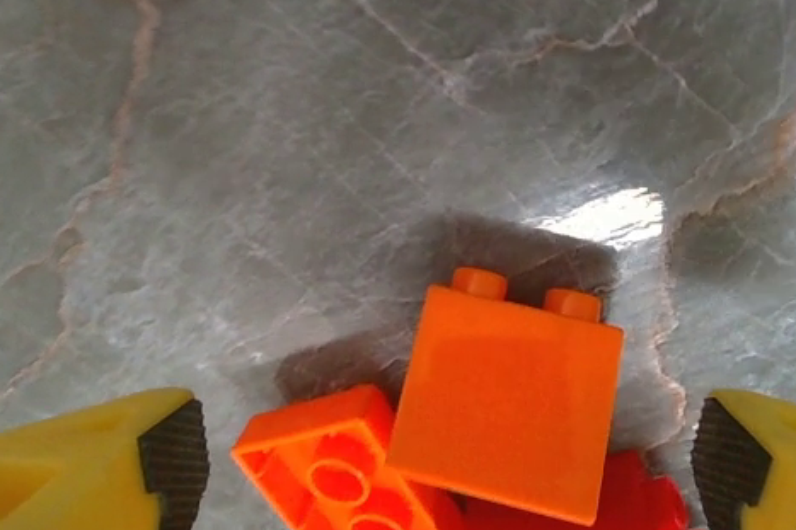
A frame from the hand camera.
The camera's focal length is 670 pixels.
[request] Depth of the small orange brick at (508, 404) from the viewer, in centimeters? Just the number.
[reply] 10.0
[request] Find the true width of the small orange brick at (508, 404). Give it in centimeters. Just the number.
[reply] 3.2
